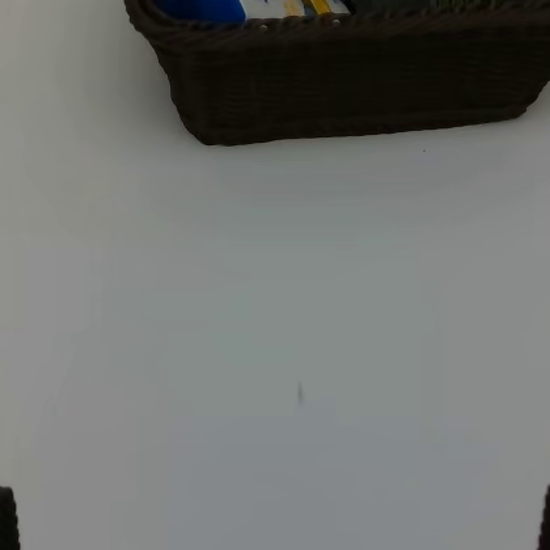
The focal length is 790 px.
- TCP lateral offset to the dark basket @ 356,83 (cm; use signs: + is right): 5.8
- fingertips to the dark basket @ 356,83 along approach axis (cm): 39.7
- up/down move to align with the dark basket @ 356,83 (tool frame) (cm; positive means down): -1.7
